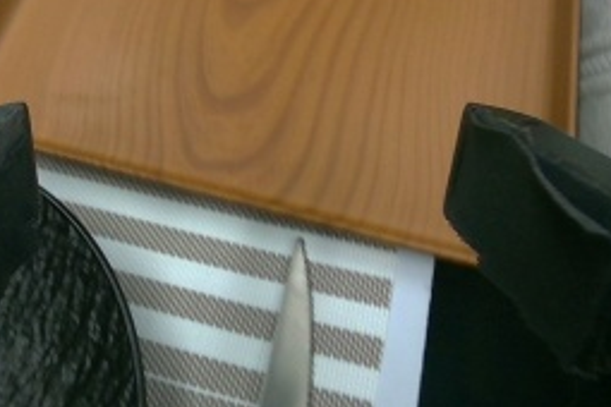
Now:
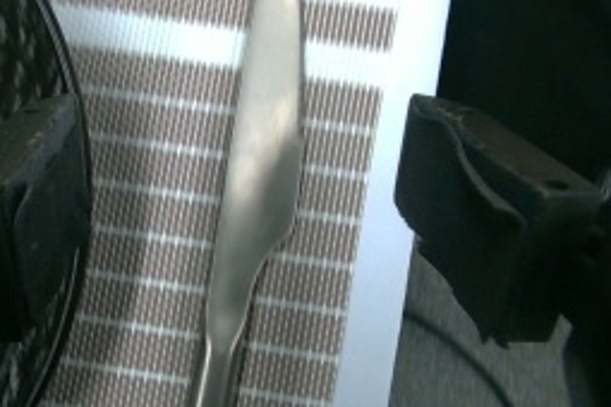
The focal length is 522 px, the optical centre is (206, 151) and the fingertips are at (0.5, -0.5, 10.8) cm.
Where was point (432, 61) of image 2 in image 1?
[413, 381]
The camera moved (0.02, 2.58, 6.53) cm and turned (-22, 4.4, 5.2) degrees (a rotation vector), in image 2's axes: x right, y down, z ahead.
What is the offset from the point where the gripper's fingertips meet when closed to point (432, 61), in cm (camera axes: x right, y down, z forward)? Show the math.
Same point in image 1: (413, 381)
Lens distortion: small
Corrected for the turn = (413, 381) rotated by (22, -4.4, -5.2) degrees = (363, 149)
Parallax in y = 149 − 61 = 88 px
Pixels from centre = 149 − 151 = -2 px
Depth = (focal length × move down − pixels from centre × move ahead) / parallax = (522 × 2.58 − (-2) × 6.53) / 88 = (1346.76 − (-13.06)) / 88 = 1359.82 / 88 = 15.5 cm
Right of the camera = (x − centre x) × depth / focal length = (432 − 206) × 15.5 / 522 = 6.7 cm
Down from the camera = (y − centre y) × depth / focal length = (61 − 151) × 15.5 / 522 = -2.7 cm
From the fingertips = (right, down, depth) − fingertips = (6.7, -2.7, 15.5) − (0.5, -0.5, 10.8) = (6.2, -2.2, 4.7) cm
If I closed now, would that point be between the fingertips? no
